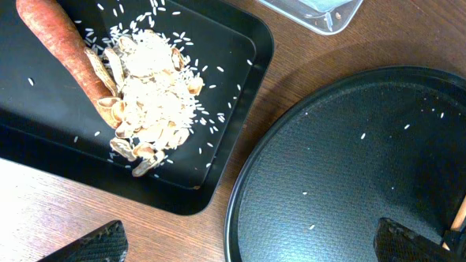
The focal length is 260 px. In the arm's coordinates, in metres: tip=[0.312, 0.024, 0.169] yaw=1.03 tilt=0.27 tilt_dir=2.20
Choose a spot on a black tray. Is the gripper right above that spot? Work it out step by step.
Black tray: at (49, 114)
Going straight down, the gripper lands at: (234, 148)
Offset right in the picture ≈ -0.175 m
Offset up in the picture ≈ 0.027 m
Picture right, in the arm's axes = (cos(yaw), sin(yaw)) = (cos(1.03), sin(1.03)) = (0.515, 0.857)
Picture up, in the arm's axes = (-sin(yaw), cos(yaw)) = (-0.857, 0.515)
Move = offset right × picture right + offset up × picture up = -0.175 × (0.515, 0.857) + 0.027 × (-0.857, 0.515) = (-0.113, -0.136) m
New position = tip + move = (0.312, 0.024) + (-0.113, -0.136) = (0.199, -0.112) m
Distance to move = √((-0.113)² + (-0.136)²) = 0.177 m
Lined up (within 0.02 m)? 0.177 ≥ 0.02, so no
